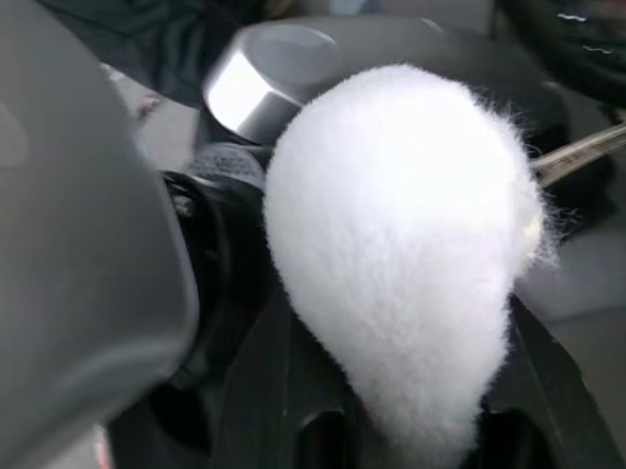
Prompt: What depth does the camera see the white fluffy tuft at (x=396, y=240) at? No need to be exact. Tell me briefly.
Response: It's roughly 6 cm from the lens.

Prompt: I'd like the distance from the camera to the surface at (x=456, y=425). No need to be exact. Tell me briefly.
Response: It's roughly 6 cm from the lens.

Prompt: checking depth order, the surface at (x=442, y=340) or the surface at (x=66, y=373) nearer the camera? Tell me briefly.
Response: The surface at (x=442, y=340) is nearer the lens.

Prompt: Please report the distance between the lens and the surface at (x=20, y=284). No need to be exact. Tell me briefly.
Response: Around 12 cm.

